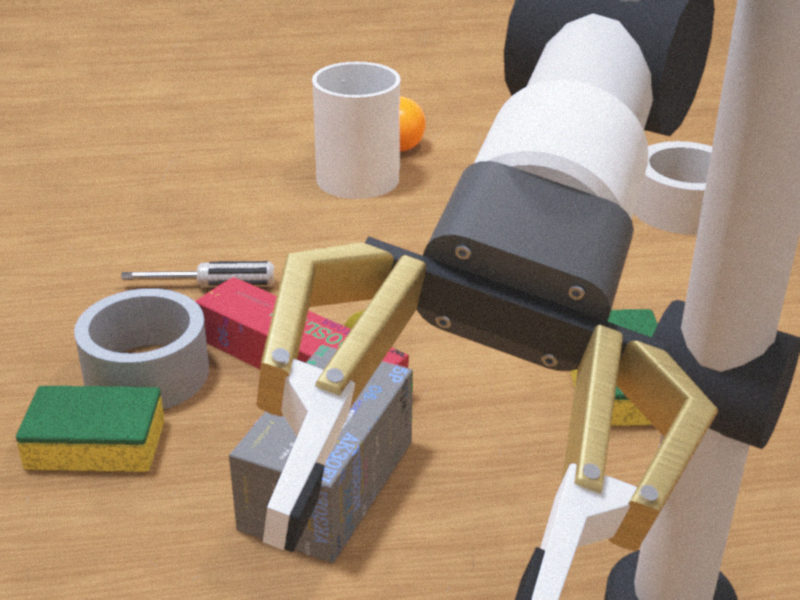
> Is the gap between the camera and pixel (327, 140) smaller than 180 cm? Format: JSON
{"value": true}
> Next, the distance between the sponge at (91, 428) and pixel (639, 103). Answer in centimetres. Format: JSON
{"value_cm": 51.1}
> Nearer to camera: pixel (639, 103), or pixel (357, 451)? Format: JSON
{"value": "pixel (639, 103)"}
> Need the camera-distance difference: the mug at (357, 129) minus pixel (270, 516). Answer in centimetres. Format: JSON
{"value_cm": 80.6}
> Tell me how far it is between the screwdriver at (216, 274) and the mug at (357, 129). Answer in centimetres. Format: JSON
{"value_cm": 21.2}
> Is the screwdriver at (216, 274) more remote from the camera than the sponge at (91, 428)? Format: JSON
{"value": true}
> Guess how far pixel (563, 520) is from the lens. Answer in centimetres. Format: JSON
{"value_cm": 27.0}
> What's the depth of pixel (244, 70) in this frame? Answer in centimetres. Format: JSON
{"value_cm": 137.8}
